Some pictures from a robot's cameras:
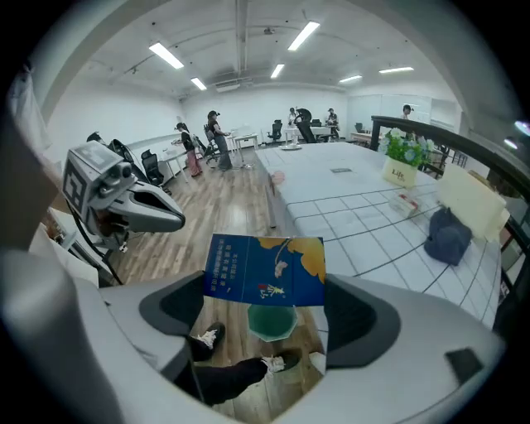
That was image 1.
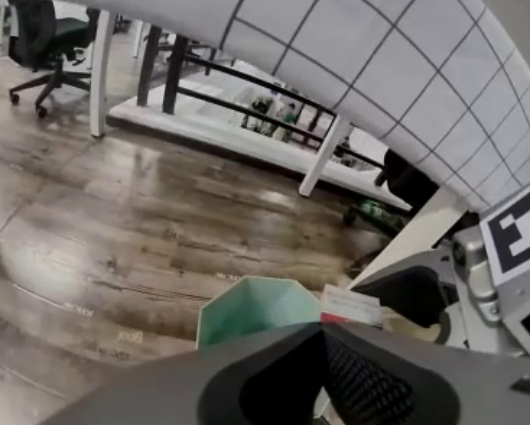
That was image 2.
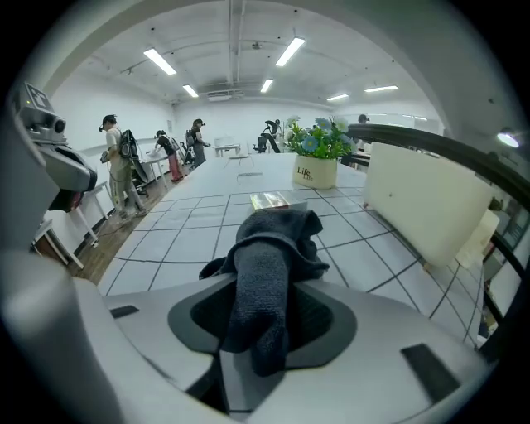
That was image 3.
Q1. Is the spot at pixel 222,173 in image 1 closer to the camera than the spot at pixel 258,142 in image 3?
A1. yes

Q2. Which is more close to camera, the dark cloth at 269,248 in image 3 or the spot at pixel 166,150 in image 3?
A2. dark cloth at 269,248 in image 3

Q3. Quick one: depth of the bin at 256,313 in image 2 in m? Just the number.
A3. 0.427

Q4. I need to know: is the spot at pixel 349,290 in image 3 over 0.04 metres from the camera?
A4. yes

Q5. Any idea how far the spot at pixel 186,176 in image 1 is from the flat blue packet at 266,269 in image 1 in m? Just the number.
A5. 4.248

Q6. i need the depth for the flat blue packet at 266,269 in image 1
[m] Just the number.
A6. 0.083

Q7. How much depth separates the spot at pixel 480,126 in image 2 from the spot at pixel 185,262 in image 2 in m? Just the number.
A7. 0.471

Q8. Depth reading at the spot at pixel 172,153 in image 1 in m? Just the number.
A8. 2.670

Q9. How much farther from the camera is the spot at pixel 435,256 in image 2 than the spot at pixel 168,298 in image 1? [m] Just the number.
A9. 0.101

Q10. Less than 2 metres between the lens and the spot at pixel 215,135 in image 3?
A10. no

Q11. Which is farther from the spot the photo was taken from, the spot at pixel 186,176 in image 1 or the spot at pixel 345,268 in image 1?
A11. spot at pixel 186,176 in image 1

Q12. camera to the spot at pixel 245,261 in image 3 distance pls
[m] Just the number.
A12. 0.082

